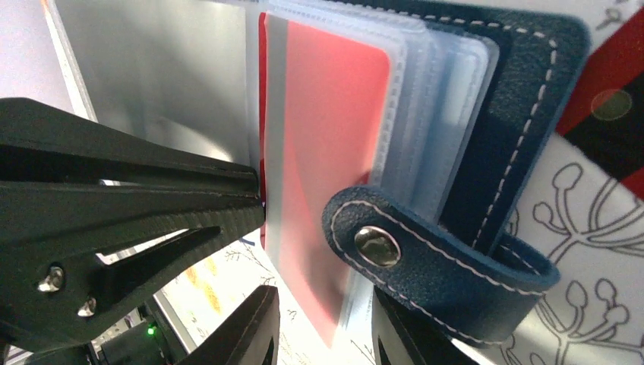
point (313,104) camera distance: 0.08 m
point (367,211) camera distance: 0.06 m
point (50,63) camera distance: 0.44 m
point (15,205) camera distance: 0.08 m
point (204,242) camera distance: 0.11 m
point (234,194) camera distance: 0.12 m
